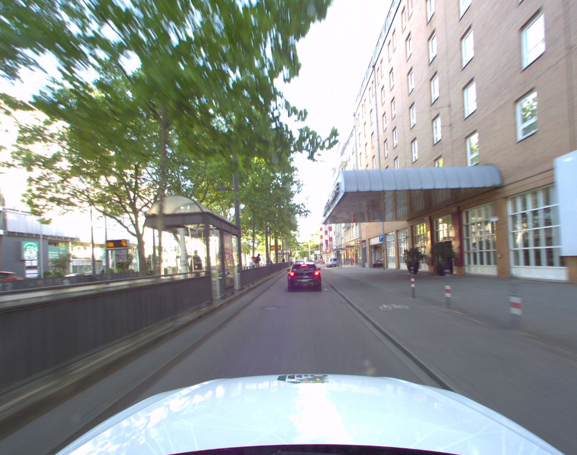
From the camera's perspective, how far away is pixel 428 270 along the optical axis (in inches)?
894

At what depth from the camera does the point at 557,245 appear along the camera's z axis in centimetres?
1137

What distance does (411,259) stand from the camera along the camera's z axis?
849 inches

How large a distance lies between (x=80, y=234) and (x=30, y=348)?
63.1 meters

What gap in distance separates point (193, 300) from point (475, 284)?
1150cm

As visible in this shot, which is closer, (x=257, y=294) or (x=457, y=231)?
(x=257, y=294)

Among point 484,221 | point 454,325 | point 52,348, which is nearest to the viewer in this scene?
point 52,348

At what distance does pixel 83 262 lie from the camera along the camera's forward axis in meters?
58.2

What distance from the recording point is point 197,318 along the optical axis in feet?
22.5

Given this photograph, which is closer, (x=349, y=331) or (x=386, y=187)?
(x=349, y=331)

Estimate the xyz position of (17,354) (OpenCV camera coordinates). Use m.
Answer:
(-2.43, 1.14, 2.75)

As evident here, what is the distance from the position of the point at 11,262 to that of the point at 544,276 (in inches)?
2224

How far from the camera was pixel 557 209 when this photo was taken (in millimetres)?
11250

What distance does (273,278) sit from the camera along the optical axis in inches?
969

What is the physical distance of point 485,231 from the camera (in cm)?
1772

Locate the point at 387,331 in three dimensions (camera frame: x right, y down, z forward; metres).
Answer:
(2.08, 2.14, 6.13)

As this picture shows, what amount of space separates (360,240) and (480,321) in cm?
4016

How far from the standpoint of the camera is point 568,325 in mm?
5433

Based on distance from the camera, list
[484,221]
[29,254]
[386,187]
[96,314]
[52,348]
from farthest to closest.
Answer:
[29,254], [484,221], [386,187], [96,314], [52,348]

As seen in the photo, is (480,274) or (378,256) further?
(378,256)

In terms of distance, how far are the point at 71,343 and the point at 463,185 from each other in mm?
15457

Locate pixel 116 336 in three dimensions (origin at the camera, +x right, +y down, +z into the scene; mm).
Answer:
(-2358, 1487, 4180)

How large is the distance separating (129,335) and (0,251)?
51020 millimetres
